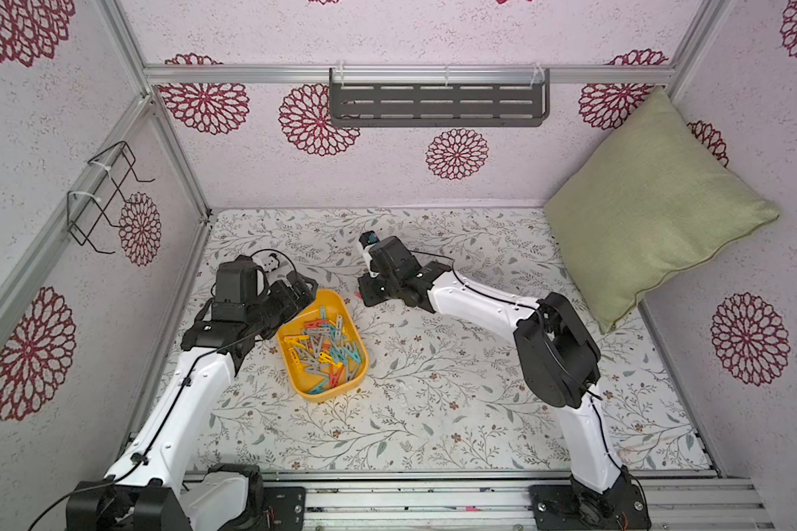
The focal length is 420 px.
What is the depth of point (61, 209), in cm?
71.9
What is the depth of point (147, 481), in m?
0.409
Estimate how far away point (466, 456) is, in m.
0.820
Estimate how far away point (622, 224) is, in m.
0.919
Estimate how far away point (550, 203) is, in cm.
121.3
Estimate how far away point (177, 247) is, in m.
1.145
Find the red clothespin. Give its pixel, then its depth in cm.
(336, 374), 91.3 cm
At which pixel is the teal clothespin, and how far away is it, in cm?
(339, 349), 94.0 cm
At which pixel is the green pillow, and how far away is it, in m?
(650, 202), 0.875 m
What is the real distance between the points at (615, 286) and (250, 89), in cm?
94.5
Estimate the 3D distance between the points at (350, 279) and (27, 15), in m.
0.775
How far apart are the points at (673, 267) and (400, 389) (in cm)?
61.3
